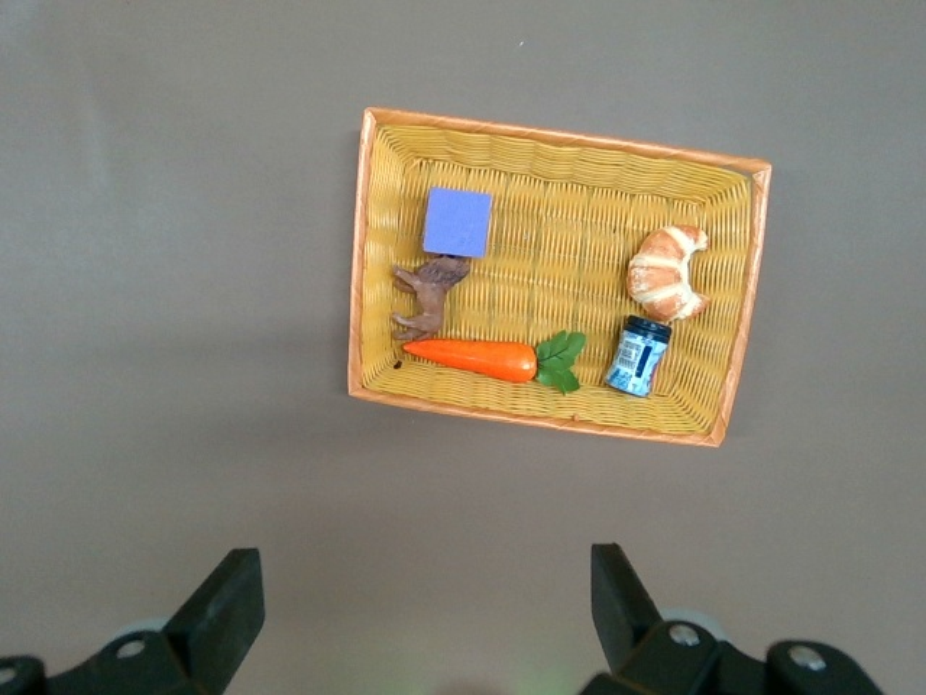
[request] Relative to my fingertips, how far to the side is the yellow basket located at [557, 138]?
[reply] 99mm right to line up with the yellow basket located at [557, 138].
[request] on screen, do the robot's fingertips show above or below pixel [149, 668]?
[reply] In the picture, the robot's fingertips are above pixel [149, 668].
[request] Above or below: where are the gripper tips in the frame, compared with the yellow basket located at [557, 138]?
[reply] In the frame, the gripper tips are below the yellow basket located at [557, 138].
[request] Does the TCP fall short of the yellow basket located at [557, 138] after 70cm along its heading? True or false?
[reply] false
